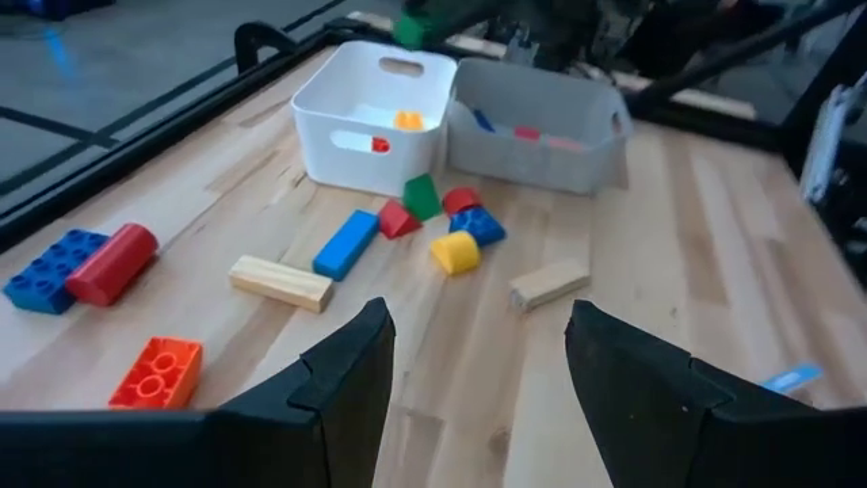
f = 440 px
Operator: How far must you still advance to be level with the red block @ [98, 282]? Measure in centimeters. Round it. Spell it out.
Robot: Eighteen centimetres.
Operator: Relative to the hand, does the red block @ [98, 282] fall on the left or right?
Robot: Left.
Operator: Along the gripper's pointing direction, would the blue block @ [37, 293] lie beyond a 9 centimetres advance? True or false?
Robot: True.
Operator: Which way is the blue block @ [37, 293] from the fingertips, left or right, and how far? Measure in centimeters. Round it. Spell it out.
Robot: Left twenty-eight centimetres.
